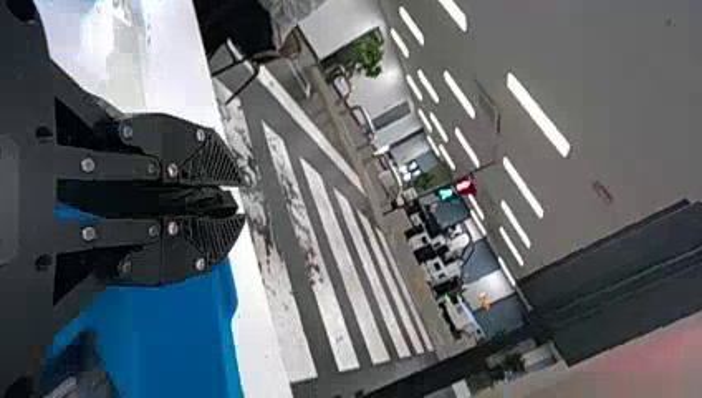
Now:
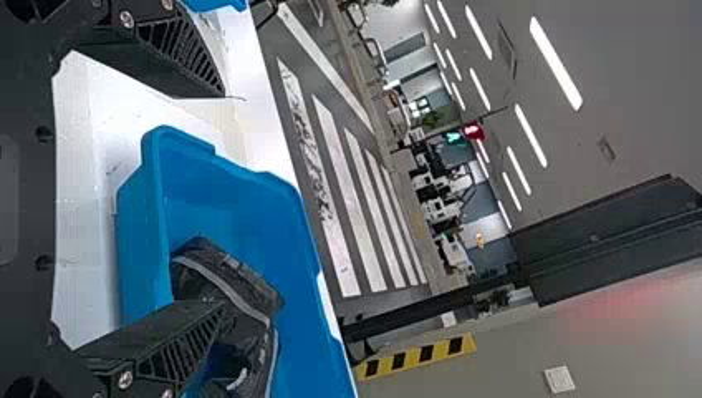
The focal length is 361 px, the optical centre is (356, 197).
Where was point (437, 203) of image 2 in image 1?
[437, 263]
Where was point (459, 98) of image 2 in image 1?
[448, 159]
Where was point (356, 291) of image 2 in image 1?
[354, 363]
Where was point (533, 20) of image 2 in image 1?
[510, 76]
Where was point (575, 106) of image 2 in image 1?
[563, 153]
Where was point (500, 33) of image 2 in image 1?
[480, 92]
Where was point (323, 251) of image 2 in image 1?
[313, 319]
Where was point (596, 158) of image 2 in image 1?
[594, 202]
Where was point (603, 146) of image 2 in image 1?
[599, 189]
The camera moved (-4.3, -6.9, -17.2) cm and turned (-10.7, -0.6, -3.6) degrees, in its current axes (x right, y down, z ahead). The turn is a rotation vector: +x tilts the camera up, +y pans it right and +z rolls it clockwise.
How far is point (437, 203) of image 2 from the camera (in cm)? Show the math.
In image 1: (437, 263)
Lens distortion: small
Corrected for the turn = (437, 263) rotated by (10.7, 0.6, 3.6) degrees = (437, 200)
Shift in y = 200 - 203 = -3 px, too small to triangulate
Estimated depth ~ 846.4 cm
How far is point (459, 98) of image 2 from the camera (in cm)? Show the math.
In image 1: (448, 159)
Lens distortion: small
Corrected for the turn = (448, 159) rotated by (10.7, 0.6, 3.6) degrees = (460, 95)
Shift in y = 95 - 98 = -3 px, too small to triangulate
Estimated depth ~ 726.6 cm
